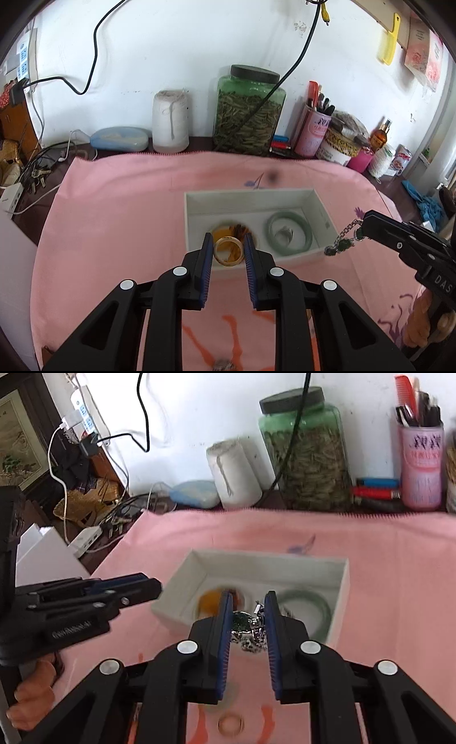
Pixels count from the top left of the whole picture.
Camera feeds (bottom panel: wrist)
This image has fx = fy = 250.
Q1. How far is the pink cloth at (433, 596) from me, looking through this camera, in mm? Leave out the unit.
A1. 179

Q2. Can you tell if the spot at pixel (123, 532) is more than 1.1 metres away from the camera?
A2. No.

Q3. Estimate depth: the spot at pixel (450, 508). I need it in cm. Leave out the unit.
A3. 22.4

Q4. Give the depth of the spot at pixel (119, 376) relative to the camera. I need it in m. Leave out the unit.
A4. 0.411

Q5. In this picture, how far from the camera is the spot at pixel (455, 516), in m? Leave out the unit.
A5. 0.202

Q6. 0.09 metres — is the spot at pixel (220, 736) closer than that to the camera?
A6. No.

